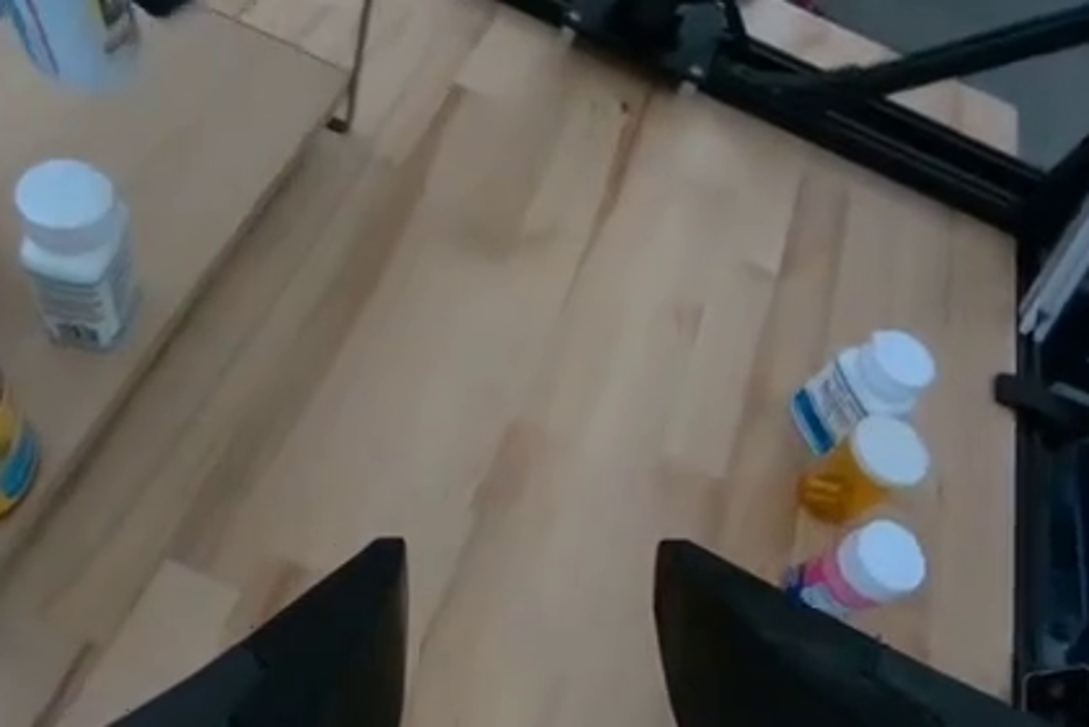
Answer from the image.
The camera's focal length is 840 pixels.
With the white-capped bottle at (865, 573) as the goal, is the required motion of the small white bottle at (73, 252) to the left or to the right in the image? Right
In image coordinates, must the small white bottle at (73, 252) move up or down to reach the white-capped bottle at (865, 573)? Down
